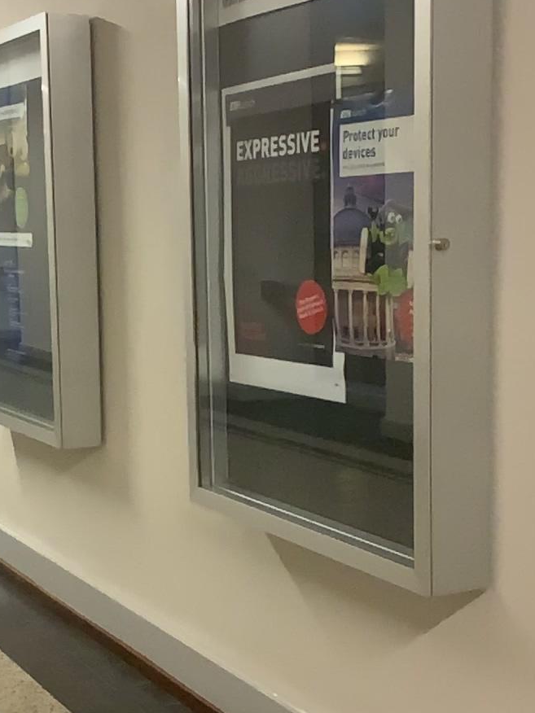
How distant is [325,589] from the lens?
11.2 ft

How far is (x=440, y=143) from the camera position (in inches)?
105

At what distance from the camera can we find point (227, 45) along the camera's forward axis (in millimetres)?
3445

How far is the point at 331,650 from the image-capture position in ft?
11.1

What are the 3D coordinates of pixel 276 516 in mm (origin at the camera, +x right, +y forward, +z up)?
(22, 3452, -424)

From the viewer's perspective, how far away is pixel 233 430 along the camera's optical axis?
362cm

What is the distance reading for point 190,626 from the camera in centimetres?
401

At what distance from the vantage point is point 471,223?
2696 mm

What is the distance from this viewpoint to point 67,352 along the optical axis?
15.2 feet

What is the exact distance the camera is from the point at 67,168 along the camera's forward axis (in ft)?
14.8

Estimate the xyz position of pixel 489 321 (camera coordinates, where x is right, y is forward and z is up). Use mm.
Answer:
(457, 2743, 73)

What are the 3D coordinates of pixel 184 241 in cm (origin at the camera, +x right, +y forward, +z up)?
(-24, 368, 33)
